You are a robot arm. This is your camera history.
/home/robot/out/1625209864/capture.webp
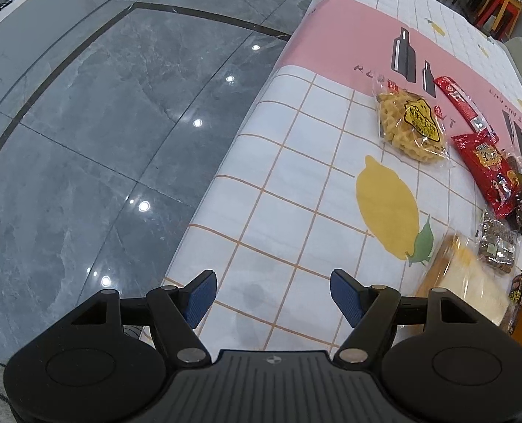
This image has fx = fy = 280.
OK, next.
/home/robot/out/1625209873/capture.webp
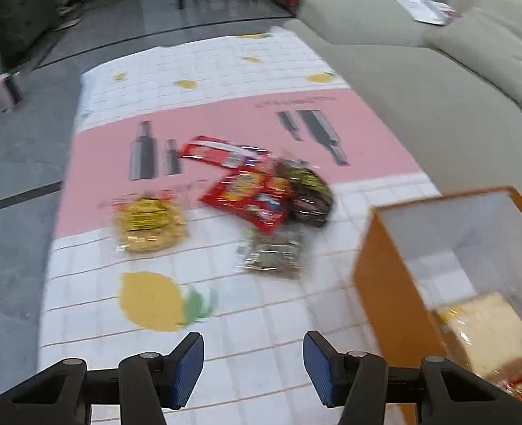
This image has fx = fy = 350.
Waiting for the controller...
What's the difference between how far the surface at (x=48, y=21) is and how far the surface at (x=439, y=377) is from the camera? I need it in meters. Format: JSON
{"estimate_m": 2.557}
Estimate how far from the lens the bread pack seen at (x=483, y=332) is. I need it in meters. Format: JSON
{"estimate_m": 0.297}
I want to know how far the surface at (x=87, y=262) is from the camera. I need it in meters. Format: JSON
{"estimate_m": 0.415}
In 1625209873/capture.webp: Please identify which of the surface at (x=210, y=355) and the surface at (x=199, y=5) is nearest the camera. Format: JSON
{"estimate": "surface at (x=210, y=355)"}
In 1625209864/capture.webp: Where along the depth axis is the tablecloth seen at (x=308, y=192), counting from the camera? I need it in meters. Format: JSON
{"estimate_m": 0.231}
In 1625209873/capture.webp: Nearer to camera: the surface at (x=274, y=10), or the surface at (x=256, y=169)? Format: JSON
{"estimate": "surface at (x=256, y=169)"}
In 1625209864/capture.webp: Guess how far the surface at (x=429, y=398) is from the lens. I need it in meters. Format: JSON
{"estimate_m": 0.041}
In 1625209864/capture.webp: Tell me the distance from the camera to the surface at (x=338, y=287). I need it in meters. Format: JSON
{"estimate_m": 0.126}
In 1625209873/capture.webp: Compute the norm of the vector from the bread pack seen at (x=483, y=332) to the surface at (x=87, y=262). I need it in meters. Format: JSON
{"estimate_m": 0.473}
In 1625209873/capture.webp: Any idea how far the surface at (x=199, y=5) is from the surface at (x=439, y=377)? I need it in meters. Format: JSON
{"estimate_m": 3.408}
